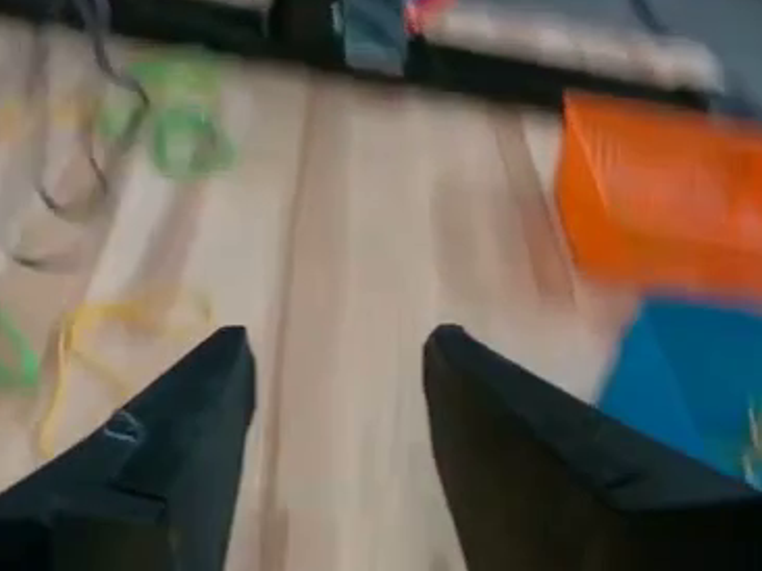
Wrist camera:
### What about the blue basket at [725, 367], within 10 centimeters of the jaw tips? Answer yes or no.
no

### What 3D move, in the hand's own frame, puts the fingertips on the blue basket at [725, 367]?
right 20.2 centimeters, down 11.5 centimeters, forward 18.7 centimeters

